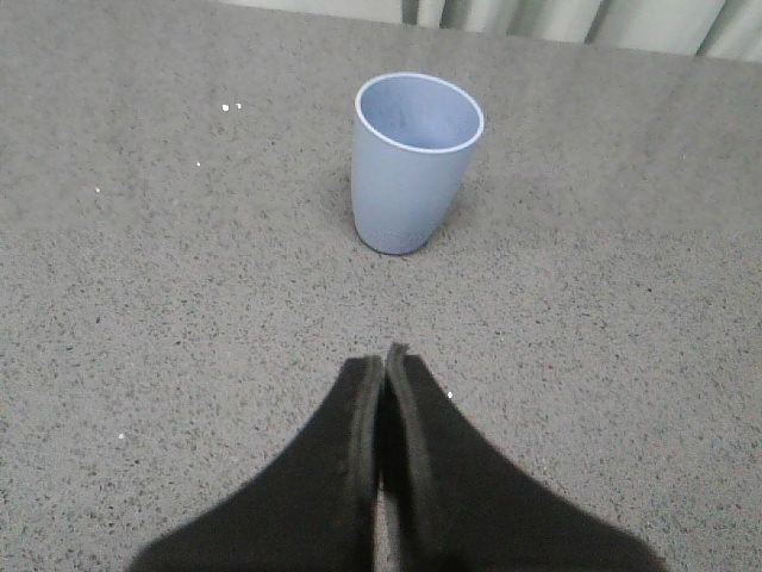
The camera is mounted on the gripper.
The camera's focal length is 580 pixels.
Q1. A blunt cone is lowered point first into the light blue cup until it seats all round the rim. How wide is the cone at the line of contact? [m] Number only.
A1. 0.075

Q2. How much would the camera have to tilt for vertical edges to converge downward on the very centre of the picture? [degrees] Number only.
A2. 39

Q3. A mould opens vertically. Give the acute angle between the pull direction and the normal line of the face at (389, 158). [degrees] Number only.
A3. 85

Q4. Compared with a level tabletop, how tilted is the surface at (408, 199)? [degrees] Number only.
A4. 83

